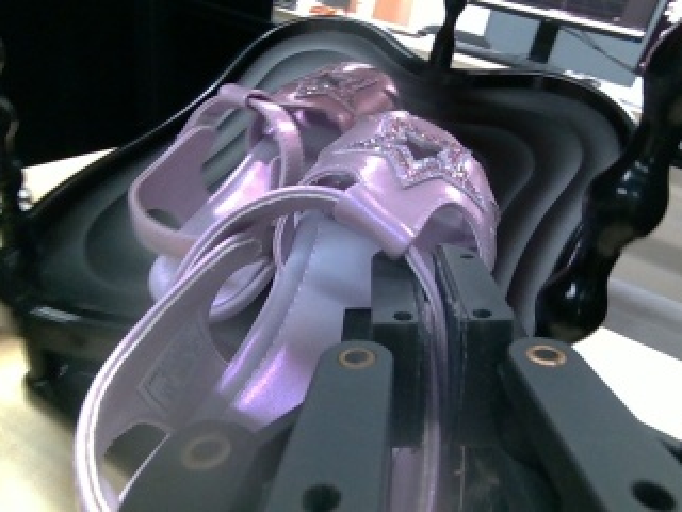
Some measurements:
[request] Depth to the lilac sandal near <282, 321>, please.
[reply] 127 millimeters or so.
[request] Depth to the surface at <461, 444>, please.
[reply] 80 millimeters or so.
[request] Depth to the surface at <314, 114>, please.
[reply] 231 millimeters or so.
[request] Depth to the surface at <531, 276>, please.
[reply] 222 millimeters or so.
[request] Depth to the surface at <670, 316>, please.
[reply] 1430 millimeters or so.
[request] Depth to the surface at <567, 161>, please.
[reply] 262 millimeters or so.
